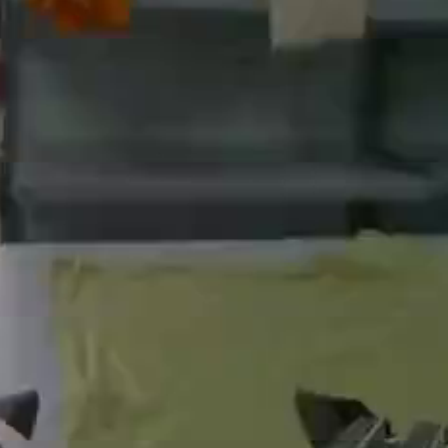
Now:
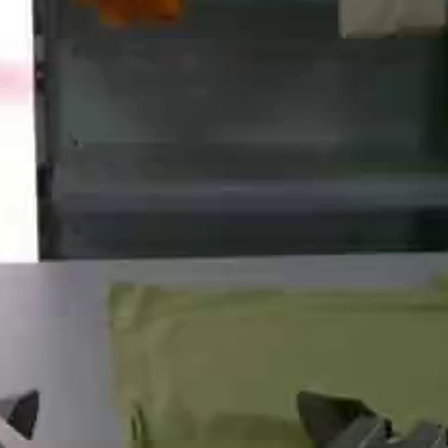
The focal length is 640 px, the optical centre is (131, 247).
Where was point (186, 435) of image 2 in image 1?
[98, 366]
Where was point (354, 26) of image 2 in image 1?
[283, 37]
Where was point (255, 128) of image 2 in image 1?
[201, 126]
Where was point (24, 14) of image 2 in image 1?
out of view
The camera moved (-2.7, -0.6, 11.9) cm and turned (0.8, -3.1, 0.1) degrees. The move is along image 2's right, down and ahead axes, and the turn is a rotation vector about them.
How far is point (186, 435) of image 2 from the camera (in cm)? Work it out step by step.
In image 1: (98, 366)
Lens distortion: small
With the camera's turn undone = (98, 366) rotated by (-0.8, 3.1, -0.1) degrees = (133, 375)
Disparity in y = 375 - 435 = -60 px
Pixels from centre = 375 - 247 = 128 px
Depth = (focal length * move down - pixels from centre * move ahead) / disparity = (640 * (-0.6) - 128 * 11.9) / (-60) = (-384 - 1523.2) / (-60) = -1907.2 / (-60) = 31.8 cm
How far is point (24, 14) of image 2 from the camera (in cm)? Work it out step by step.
In image 1: out of view, so can't triangulate
Depth by eye ≈ 153.5 cm
